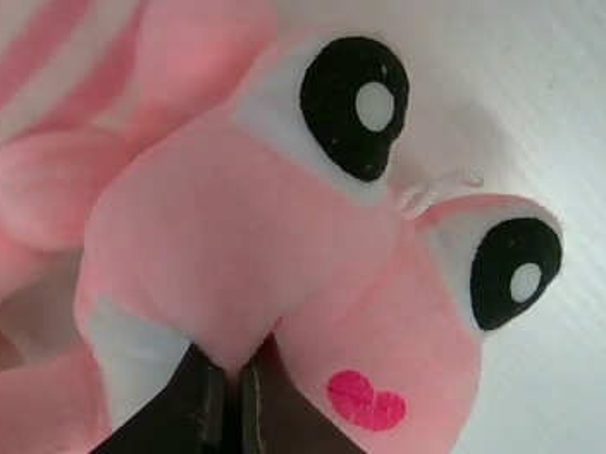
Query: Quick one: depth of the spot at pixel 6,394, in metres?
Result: Roughly 0.160 metres
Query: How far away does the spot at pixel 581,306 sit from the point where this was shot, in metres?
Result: Roughly 0.238 metres
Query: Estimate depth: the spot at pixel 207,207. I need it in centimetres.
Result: Roughly 12.6 centimetres
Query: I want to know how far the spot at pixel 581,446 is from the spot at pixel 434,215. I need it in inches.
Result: Roughly 5.6 inches
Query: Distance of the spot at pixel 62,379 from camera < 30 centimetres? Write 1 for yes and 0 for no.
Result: 1
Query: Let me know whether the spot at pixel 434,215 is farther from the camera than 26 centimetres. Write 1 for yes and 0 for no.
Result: 0
